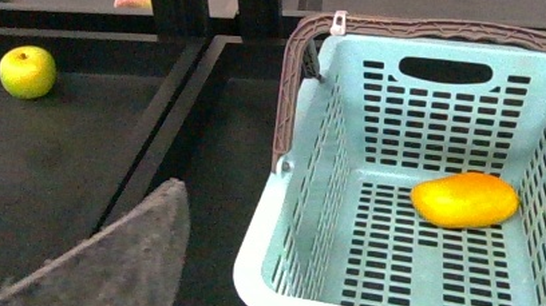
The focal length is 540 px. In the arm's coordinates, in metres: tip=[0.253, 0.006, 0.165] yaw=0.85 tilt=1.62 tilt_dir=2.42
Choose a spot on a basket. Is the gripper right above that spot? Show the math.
Basket: at (260, 267)
Going straight down, the gripper lands: below the image
Gap right in the image ≈ -0.040 m
Gap up in the image ≈ 0.180 m
Image right, in the arm's axes = (cos(yaw), sin(yaw)) = (cos(0.85), sin(0.85)) = (0.660, 0.751)
Image up, in the arm's axes = (-sin(yaw), cos(yaw)) = (-0.751, 0.660)
Move = gap right × image right + gap up × image up = -0.040 × (0.660, 0.751) + 0.180 × (-0.751, 0.660) = (-0.162, 0.089) m
New position = tip + move = (0.253, 0.006) + (-0.162, 0.089) = (0.091, 0.095) m
Length of the move = √((-0.162)² + 0.089²) = 0.185 m
Lined up (within 0.02 m)? 0.185 ≥ 0.02, so no
